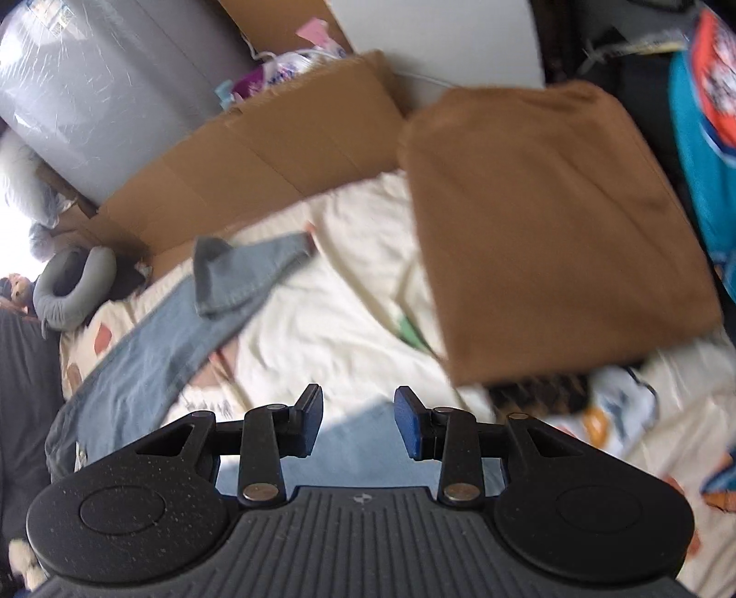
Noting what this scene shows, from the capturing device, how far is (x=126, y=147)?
51.2 cm

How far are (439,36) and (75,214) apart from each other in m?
0.875

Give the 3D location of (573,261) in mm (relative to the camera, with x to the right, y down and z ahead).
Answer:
(163, -37, 228)

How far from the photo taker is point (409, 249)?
406 mm

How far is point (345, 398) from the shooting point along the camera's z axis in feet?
1.166

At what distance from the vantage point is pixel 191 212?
2.101 ft

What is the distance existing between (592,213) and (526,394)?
16.5cm

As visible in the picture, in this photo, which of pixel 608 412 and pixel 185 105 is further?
pixel 185 105

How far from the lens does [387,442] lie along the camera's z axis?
1.027ft

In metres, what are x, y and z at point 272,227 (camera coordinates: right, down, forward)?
(-0.154, -0.138, 0.557)

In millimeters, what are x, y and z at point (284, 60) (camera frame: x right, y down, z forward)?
(-119, -373, 404)

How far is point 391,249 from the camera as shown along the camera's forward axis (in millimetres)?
421

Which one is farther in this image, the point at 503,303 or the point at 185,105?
the point at 185,105

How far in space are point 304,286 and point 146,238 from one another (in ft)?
1.871

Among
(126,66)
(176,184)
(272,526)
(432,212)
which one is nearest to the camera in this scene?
(272,526)

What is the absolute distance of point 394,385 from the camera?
0.334 metres

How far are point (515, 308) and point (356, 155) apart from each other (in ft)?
1.123

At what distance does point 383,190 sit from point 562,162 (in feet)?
0.872

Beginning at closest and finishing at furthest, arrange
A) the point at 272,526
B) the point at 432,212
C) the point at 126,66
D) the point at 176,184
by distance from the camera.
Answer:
the point at 272,526 → the point at 432,212 → the point at 126,66 → the point at 176,184

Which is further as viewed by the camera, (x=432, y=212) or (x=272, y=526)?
(x=432, y=212)

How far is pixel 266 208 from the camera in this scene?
1.989 ft

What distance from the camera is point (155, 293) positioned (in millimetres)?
647

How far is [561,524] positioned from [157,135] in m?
0.729
